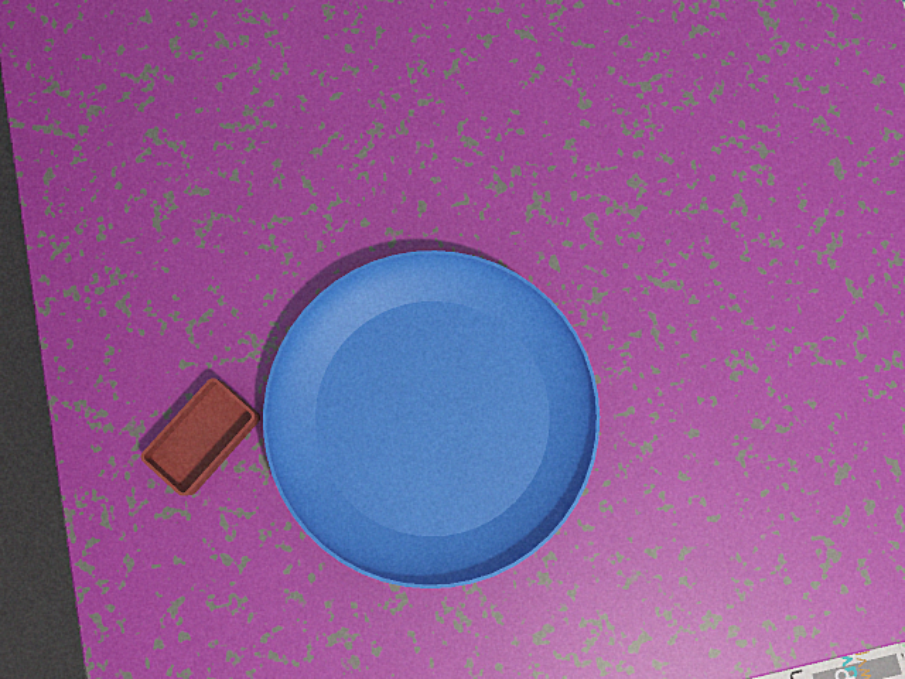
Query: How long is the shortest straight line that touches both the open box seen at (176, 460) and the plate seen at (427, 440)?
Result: roughly 10 millimeters
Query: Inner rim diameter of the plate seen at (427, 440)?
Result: roughly 203 millimeters
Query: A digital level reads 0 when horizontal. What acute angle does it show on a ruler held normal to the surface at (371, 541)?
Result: roughly 64 degrees
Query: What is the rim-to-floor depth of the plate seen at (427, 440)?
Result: roughly 21 millimeters
